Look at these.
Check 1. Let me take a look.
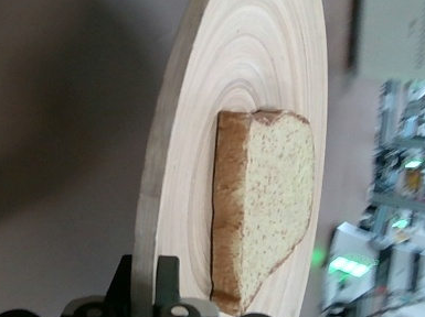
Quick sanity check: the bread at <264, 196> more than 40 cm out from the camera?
nope
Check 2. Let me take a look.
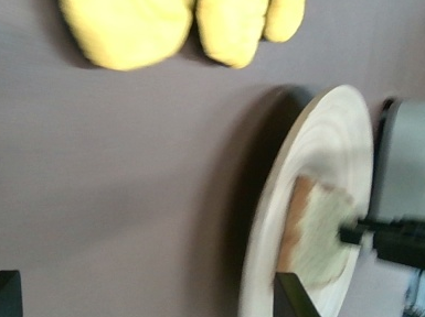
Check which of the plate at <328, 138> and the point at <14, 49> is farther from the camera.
I think the plate at <328, 138>.
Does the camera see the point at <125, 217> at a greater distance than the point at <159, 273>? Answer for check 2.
nope
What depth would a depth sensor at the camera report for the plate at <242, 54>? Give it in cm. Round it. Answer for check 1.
Somewhere near 23 cm.
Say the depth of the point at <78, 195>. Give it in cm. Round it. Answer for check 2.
Roughly 21 cm.
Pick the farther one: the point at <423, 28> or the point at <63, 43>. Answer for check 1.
The farther one is the point at <423, 28>.
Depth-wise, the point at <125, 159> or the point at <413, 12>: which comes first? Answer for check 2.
Looks like the point at <125, 159>.
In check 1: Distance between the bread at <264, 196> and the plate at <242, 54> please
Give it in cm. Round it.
approx 8 cm
